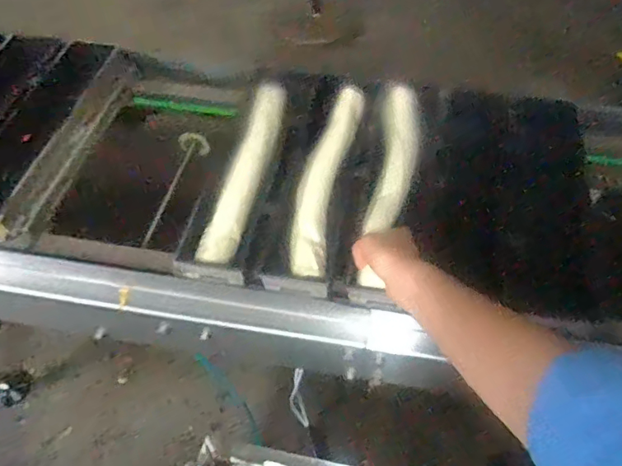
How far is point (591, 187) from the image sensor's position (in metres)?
0.535

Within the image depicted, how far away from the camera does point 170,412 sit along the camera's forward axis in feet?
4.530

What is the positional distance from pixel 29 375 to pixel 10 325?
14.7 cm

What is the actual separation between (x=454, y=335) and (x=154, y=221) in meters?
0.574

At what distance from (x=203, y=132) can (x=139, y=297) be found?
0.381m

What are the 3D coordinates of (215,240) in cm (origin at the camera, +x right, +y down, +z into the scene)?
(-12.2, 1.0, 66.1)

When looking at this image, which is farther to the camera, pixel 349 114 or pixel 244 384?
pixel 244 384

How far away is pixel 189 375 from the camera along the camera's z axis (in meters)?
1.388

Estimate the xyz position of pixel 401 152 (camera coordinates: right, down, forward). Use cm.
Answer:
(13.4, -11.9, 71.6)

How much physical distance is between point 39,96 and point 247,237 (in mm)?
423

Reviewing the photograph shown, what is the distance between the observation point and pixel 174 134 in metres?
0.952

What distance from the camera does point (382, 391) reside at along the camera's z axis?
0.710m

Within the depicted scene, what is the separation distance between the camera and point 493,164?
0.685m

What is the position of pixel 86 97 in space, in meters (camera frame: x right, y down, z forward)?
(-0.352, -0.216, 0.820)

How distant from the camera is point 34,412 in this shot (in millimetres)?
1449

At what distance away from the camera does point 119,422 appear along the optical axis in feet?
4.587

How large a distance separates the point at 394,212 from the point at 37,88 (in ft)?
1.951

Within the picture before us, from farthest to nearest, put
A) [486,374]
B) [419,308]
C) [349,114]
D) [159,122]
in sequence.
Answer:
1. [159,122]
2. [349,114]
3. [419,308]
4. [486,374]

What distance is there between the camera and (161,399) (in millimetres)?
1396

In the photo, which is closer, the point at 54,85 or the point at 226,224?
the point at 226,224

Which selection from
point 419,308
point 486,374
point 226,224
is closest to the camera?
point 486,374

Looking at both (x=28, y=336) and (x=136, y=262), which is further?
(x=28, y=336)

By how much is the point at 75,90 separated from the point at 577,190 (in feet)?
2.503
